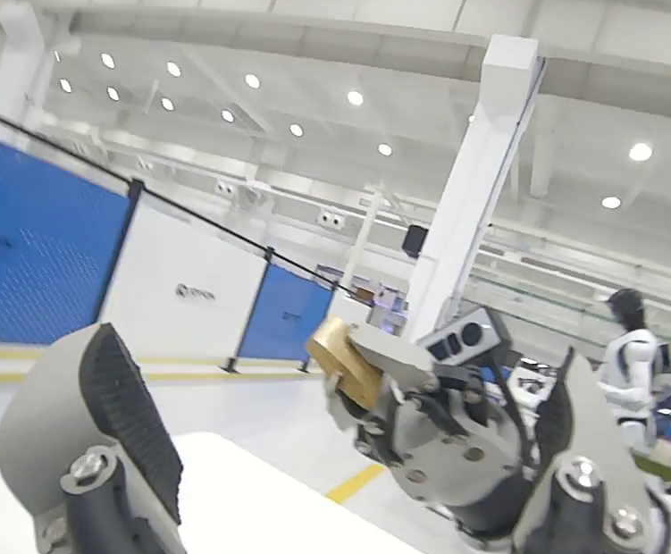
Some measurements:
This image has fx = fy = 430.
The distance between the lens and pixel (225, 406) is 9.4 feet.
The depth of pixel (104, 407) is 0.3 feet.
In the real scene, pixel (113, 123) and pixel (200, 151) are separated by 5.6 feet, point to point.
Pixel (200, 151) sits 28.4 feet from the camera.
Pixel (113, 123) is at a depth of 28.4 feet.
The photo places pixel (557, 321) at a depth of 23.6 feet.
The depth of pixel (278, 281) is 13.6 feet.
